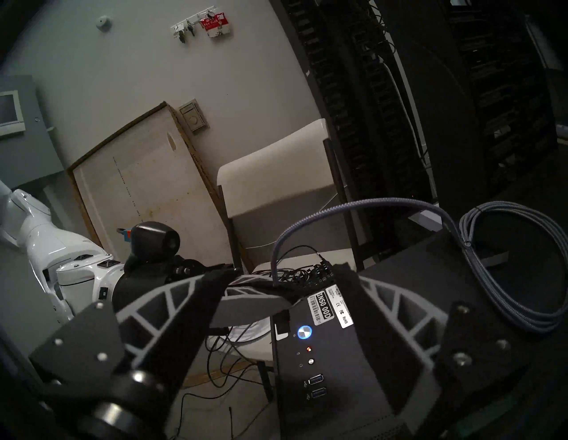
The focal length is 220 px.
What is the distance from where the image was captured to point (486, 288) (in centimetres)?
17.6

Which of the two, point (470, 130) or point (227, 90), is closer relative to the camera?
point (470, 130)

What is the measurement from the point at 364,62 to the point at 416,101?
593 millimetres

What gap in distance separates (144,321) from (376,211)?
1082 millimetres

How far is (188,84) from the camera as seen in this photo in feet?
2.937

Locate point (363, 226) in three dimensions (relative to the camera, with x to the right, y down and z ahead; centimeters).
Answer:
(41.9, 6.1, 107.9)

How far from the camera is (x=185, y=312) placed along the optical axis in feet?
0.272

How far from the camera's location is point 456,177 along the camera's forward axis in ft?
1.161

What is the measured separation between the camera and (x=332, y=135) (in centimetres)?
92.8

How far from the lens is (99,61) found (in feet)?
2.617

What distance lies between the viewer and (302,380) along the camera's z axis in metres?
0.192

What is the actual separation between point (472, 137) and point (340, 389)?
37.9 centimetres

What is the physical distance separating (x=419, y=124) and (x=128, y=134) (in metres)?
1.399

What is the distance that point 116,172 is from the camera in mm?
877

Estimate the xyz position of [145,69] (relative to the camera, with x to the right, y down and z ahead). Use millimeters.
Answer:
(-616, -658, 849)

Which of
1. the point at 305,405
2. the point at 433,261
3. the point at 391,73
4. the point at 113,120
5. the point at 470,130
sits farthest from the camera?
the point at 113,120

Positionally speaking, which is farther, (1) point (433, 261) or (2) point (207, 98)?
(2) point (207, 98)

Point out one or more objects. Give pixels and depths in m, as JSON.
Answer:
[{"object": "round blue-lit button", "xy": [305, 332], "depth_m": 0.243}]
